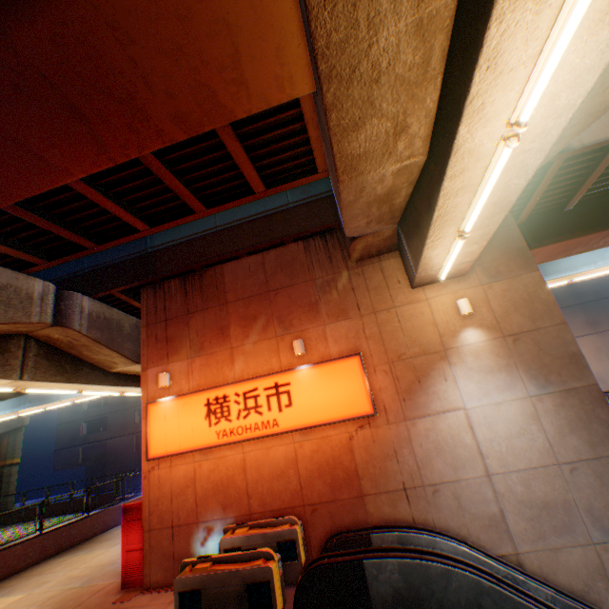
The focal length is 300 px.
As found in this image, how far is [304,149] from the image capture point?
7418 mm

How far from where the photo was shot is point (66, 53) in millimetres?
3447

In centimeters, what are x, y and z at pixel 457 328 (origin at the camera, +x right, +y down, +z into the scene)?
(413, 66, 823)

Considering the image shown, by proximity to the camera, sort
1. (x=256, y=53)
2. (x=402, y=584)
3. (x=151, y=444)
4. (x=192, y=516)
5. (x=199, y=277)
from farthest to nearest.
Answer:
(x=199, y=277)
(x=151, y=444)
(x=192, y=516)
(x=402, y=584)
(x=256, y=53)

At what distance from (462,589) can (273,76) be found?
8.08m

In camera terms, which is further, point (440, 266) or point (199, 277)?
point (199, 277)

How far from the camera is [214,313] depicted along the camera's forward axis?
1006cm

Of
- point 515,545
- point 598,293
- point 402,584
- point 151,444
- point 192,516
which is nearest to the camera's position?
point 402,584

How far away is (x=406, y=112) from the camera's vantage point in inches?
159

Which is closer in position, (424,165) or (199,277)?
(424,165)

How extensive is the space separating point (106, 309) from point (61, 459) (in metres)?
38.1

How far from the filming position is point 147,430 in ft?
30.0

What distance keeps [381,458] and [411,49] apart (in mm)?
8031

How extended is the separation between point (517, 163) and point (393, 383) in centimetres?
565

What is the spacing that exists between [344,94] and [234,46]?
1.47 metres

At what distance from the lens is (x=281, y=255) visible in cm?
1015

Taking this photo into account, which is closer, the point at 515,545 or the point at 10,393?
the point at 515,545

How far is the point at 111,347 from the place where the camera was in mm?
11812

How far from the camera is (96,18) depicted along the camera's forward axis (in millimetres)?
3221

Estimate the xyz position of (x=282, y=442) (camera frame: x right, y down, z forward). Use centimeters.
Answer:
(-61, 378, 837)

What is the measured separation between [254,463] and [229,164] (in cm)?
784

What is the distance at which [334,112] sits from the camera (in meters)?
3.84

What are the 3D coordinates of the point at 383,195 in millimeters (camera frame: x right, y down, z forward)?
(1571, -2154, 6020)
